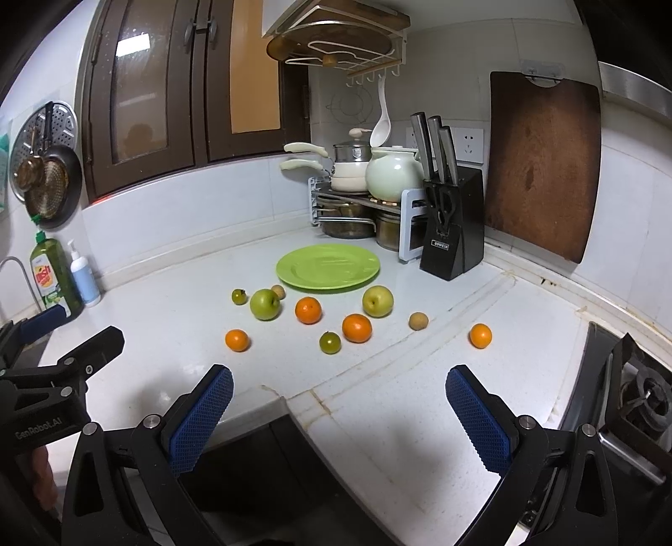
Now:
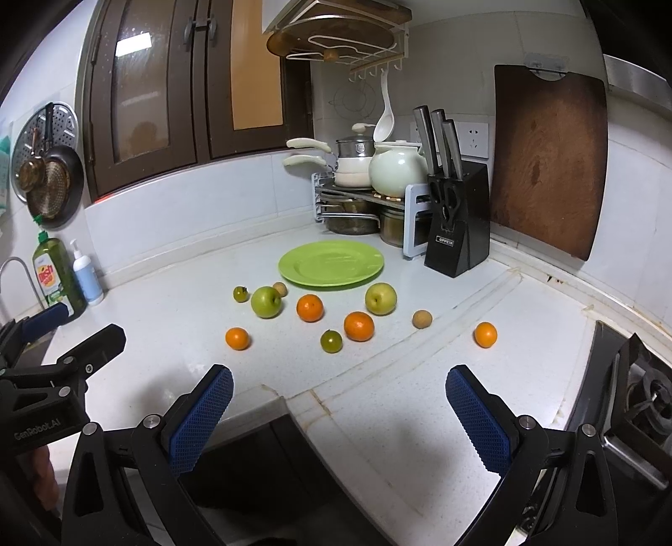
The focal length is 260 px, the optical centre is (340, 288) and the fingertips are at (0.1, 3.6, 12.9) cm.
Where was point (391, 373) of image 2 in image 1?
[390, 373]
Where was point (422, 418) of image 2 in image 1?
[420, 415]
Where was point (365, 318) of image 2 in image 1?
[363, 320]
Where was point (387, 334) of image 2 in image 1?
[384, 335]
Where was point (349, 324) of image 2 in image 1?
[347, 326]
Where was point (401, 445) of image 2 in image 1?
[401, 442]
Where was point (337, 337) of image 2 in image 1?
[336, 338]
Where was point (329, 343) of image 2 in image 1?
[328, 344]
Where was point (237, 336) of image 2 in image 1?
[237, 338]
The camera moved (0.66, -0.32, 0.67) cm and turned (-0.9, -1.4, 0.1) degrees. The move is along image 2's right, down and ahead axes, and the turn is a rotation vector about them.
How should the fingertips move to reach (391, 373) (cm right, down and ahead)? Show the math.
Match in image 1: (390, 373)
Lens distortion: small
Without the rotation = (390, 373) rotated by (0.9, 1.4, -0.1) degrees = (396, 369)
Shift in x = 396 - 391 = 5 px, too small to triangulate
Estimated depth ≈ 30.0 cm
Right of the camera ≈ 6.3 cm
Down from the camera ≈ 10.4 cm
From the fingertips = (right, down, depth) - fingertips = (6.3, 10.4, 30.0) - (0.1, 3.6, 12.9) = (6.2, 6.8, 17.1) cm
If I closed now, would that point be between the fingertips? no
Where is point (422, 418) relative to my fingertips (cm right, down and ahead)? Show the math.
Match in image 1: (420, 415)
Lens distortion: too large to triangulate
Estimated depth ≈ 24.1 cm
Right of the camera ≈ 8.7 cm
Down from the camera ≈ 13.8 cm
From the fingertips = (right, down, depth) - fingertips = (8.7, 13.8, 24.1) - (0.1, 3.6, 12.9) = (8.6, 10.2, 11.2) cm
If I closed now, would that point be between the fingertips? no
